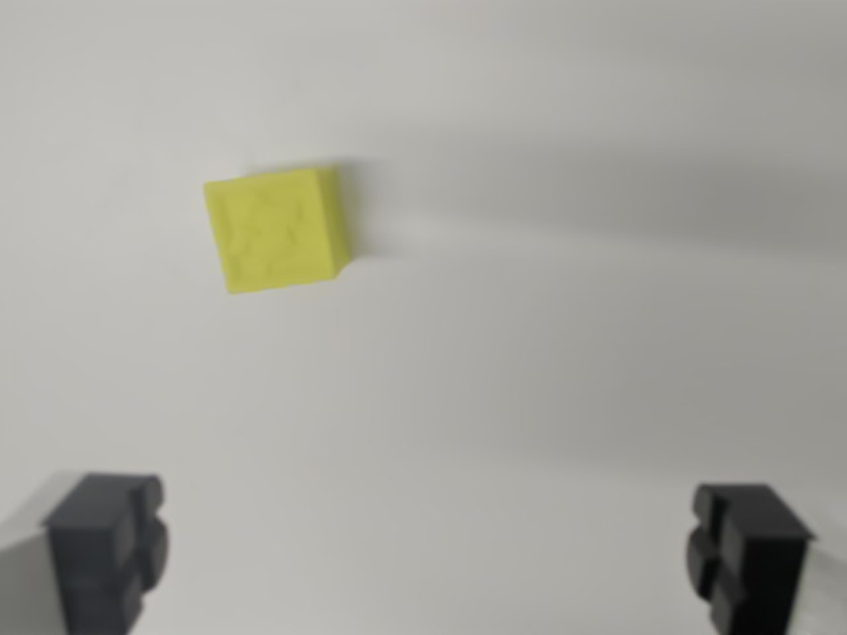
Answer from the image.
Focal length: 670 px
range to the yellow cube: 32 centimetres
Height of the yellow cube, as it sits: 5 centimetres
